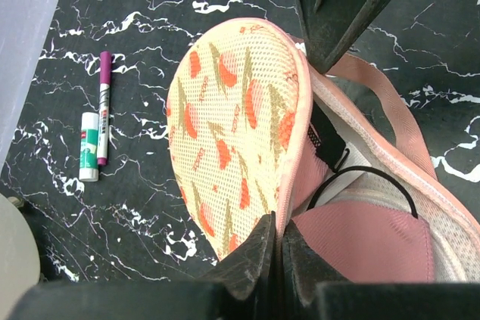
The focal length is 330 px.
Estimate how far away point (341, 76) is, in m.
0.258
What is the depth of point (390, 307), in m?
0.032
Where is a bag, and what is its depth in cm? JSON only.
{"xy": [339, 169], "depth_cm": 22.0}
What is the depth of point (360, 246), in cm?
18.3
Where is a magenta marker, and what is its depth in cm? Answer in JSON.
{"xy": [105, 56], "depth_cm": 39.7}
